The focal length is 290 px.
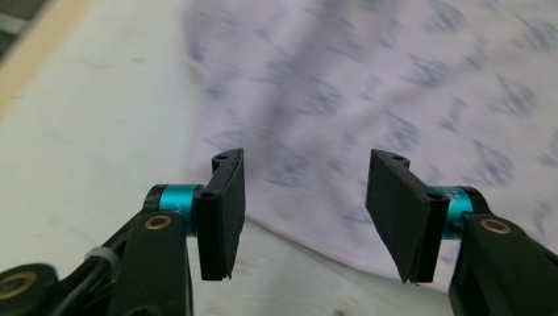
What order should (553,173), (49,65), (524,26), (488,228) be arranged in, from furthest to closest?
(49,65), (524,26), (553,173), (488,228)

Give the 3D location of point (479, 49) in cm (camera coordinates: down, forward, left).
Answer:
(-7.8, 20.4, -14.4)

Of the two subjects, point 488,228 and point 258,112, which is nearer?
point 488,228

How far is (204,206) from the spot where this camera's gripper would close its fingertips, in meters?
0.050

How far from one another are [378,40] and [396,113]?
62 millimetres

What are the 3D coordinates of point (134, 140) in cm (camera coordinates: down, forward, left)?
(-1.4, 23.0, 11.7)

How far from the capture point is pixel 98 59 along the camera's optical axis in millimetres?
261

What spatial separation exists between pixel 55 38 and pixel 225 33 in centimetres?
17.6

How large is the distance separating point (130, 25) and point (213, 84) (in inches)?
4.43

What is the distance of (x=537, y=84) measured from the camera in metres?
0.193

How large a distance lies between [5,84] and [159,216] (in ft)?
1.040

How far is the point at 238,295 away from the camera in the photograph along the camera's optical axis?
7.27 inches

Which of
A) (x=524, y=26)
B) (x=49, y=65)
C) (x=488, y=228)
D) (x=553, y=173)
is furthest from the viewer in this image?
(x=49, y=65)

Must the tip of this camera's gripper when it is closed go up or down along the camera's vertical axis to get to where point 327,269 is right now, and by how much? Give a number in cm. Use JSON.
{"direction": "down", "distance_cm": 6.3}

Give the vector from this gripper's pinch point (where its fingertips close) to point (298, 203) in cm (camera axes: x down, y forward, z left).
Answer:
(2.3, 8.2, -0.3)

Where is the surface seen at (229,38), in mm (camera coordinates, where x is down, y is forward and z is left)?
(-102, 244, 42)

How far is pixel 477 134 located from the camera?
0.621 ft

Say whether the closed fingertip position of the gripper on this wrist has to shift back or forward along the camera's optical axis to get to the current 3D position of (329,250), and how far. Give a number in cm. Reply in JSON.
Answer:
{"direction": "forward", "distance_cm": 7.0}

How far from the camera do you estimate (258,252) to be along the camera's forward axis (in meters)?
0.190

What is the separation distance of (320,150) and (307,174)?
0.77 inches

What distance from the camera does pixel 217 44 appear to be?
244 millimetres

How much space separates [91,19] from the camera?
0.277m

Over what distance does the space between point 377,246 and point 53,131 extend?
10.95 inches

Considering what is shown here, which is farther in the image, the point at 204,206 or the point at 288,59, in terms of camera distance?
the point at 288,59

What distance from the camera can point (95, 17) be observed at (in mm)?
277

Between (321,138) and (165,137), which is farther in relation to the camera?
(165,137)

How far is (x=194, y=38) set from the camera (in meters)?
0.250
